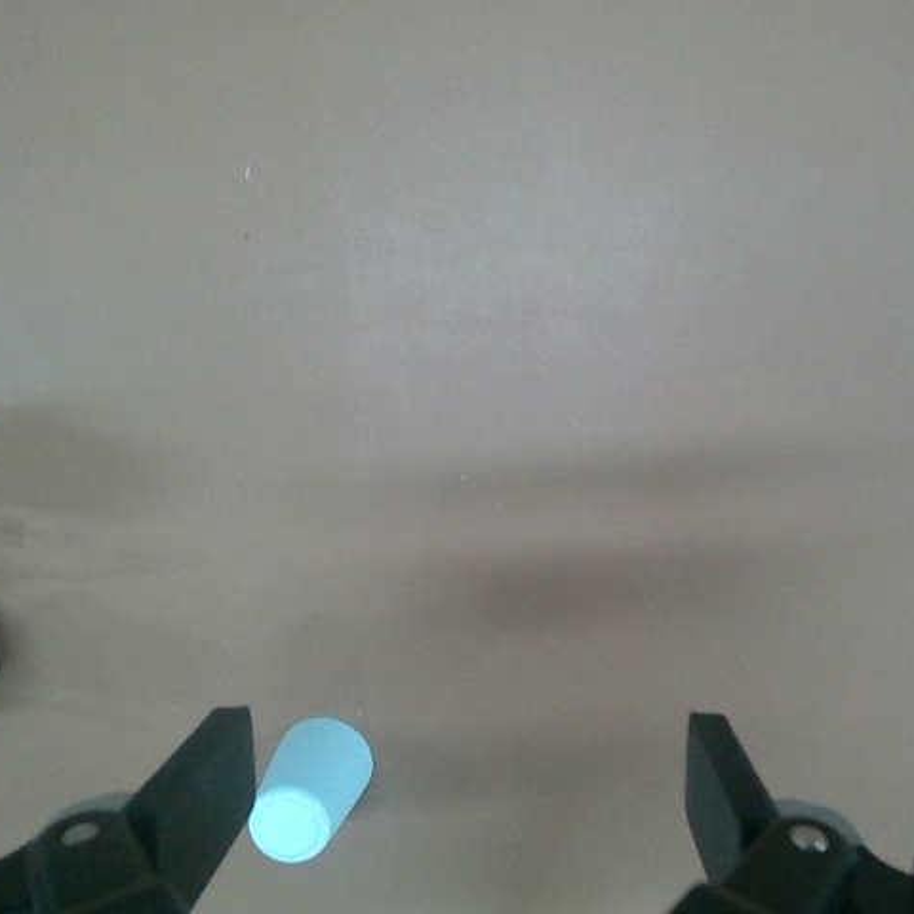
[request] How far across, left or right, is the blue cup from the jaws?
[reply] Left 0.132 m.
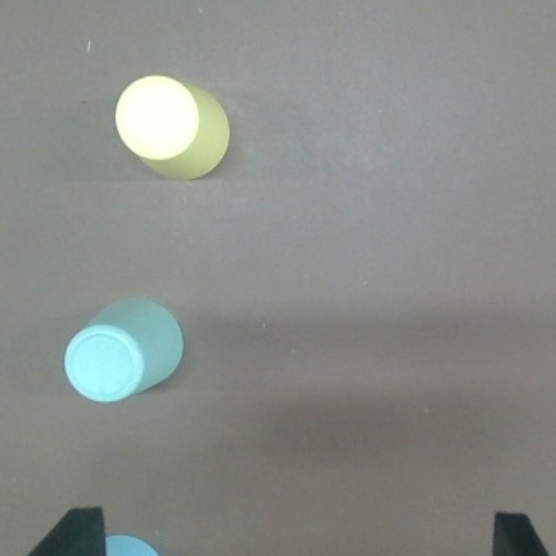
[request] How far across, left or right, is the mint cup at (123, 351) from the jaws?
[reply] Left 0.145 m.
